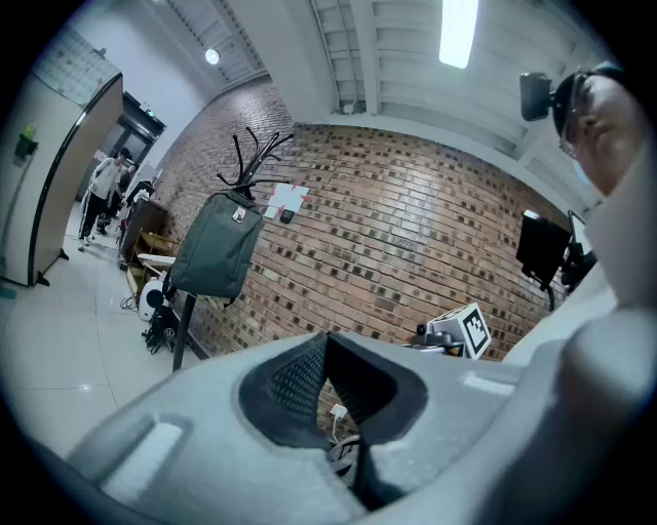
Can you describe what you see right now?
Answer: I see a room with a brick wall, a dark backpack hanging on a coat stand, a person's face at the upper right, people in the background on the left, and my gripper in the foreground.
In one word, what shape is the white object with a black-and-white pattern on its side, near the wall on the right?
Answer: Cube
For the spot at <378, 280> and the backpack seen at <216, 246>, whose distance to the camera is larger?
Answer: the spot at <378, 280>
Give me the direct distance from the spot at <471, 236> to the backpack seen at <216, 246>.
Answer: 1.362 m
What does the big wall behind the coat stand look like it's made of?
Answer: Brownish bricks
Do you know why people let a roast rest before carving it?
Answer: Resting lets the juices settle back into the meat, so less runs out when it's cut.
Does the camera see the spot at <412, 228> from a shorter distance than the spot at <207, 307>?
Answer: yes
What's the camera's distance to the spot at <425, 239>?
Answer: 0.844 m
